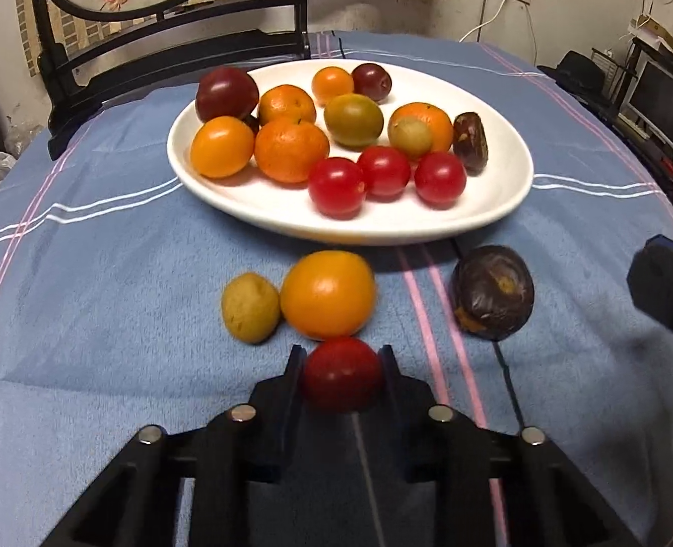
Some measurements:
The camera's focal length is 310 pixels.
What's the distance to point [328, 197] from the camera position? Give it in mm.
146 millimeters

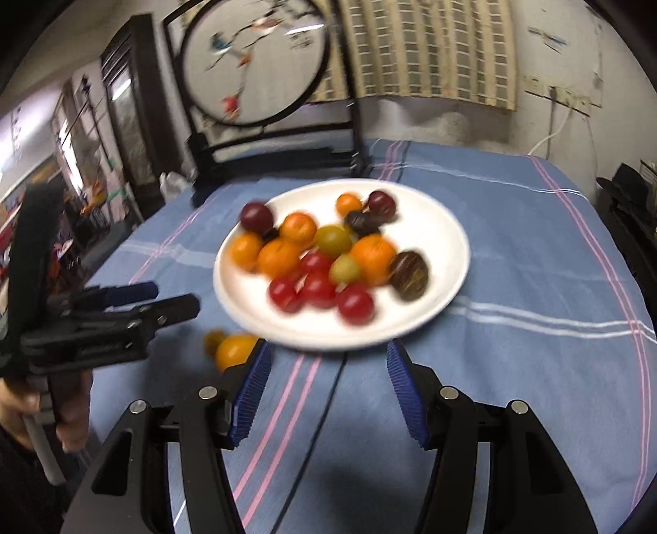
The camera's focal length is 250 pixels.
What's the distance to point [416, 82] from the camera position? Give it in mm.
656 millimeters

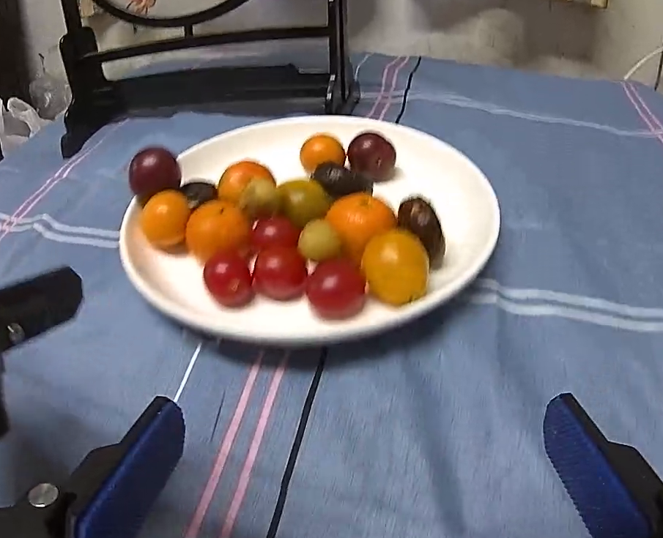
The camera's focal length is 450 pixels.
What's the distance to point [554, 173] from the camera position? Give it in mm.
364 millimeters

